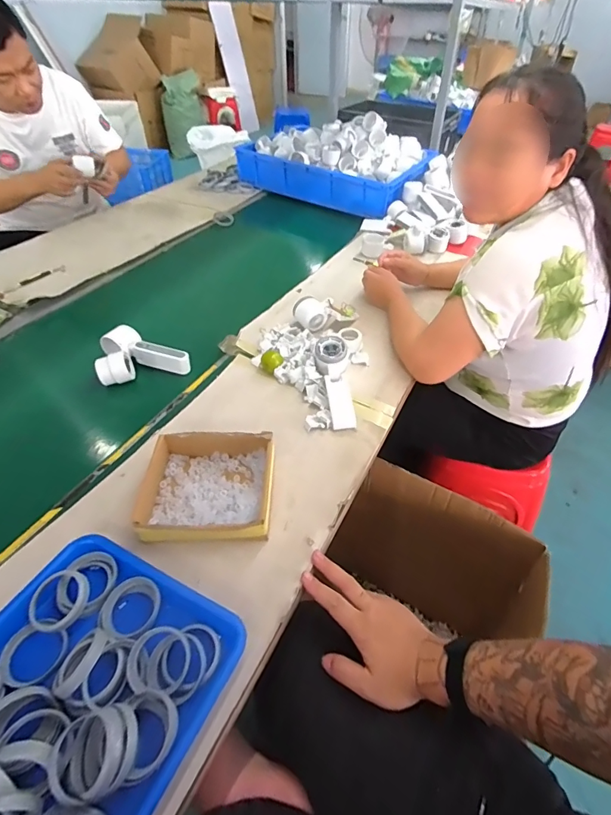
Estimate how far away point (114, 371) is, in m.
0.714
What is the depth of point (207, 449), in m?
0.539
